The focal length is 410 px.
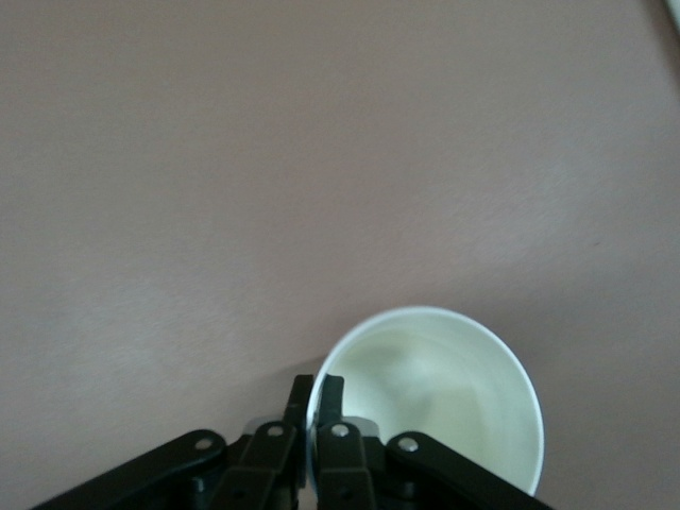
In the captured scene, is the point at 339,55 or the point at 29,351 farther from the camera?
the point at 339,55

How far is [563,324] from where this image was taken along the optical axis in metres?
0.222

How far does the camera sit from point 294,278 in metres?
0.218

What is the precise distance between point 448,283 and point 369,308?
0.045 meters

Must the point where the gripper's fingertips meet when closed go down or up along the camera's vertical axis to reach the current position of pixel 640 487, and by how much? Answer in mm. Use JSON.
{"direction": "down", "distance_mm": 54}

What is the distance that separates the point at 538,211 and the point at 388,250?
3.50 inches

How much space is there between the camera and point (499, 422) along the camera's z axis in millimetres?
147

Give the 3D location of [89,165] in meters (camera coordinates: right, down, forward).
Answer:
(-0.139, -0.052, 0.223)

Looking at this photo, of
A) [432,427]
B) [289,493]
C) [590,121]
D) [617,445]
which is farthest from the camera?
[590,121]

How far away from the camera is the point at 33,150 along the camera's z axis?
0.223 metres

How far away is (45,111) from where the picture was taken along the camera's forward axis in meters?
0.227

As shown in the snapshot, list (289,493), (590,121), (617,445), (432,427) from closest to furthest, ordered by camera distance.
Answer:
(289,493) → (432,427) → (617,445) → (590,121)

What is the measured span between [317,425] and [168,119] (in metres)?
0.188

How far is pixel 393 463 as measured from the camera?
108 millimetres

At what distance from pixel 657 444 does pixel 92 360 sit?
0.962ft

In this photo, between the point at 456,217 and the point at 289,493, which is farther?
the point at 456,217

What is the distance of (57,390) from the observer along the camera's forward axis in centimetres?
20.3

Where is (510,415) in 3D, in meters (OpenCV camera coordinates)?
(0.058, 0.054, 0.141)

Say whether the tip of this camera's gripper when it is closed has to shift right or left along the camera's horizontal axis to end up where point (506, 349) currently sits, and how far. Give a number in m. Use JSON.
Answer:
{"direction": "right", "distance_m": 0.065}

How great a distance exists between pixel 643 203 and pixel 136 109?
29.5 cm

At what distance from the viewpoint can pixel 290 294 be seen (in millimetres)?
217

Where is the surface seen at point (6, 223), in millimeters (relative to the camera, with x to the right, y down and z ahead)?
(-178, -19, 216)

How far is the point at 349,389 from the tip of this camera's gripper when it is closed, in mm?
41

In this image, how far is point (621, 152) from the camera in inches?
9.49

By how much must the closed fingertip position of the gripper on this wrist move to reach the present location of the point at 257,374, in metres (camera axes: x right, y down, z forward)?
(-0.033, -0.004, 0.045)

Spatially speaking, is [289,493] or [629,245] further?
[629,245]

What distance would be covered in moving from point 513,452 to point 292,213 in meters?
0.151
